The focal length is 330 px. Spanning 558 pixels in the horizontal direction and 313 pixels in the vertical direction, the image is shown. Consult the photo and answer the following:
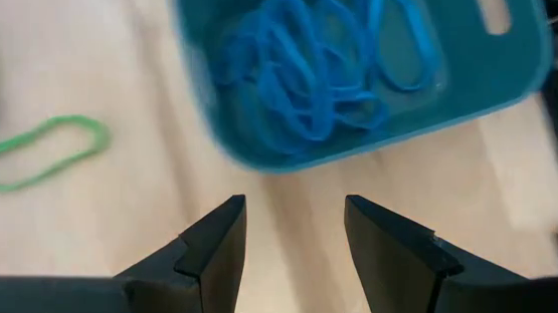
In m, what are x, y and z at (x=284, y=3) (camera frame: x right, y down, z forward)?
(0.002, -0.080, 0.170)

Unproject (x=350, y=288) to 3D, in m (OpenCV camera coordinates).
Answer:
(0.042, 0.077, 0.191)

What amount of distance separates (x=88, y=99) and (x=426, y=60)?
0.199 m

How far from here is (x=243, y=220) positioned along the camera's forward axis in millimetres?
93

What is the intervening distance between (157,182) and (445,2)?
19.2cm

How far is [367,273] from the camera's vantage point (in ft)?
0.300

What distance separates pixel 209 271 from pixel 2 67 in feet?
0.645

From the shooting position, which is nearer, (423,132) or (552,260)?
(423,132)

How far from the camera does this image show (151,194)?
181 mm

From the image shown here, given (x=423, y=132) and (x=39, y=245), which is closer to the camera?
(x=423, y=132)

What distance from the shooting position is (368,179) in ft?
0.644

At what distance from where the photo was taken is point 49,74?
0.587 feet

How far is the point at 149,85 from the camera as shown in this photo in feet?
0.607

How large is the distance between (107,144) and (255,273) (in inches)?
4.40

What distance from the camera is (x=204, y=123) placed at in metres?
0.187

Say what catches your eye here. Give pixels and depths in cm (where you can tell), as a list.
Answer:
- blue basket [506,65]: 16.0 cm
- green band [29,150]

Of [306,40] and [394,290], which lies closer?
[394,290]

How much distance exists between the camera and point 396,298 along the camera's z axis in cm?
7.6
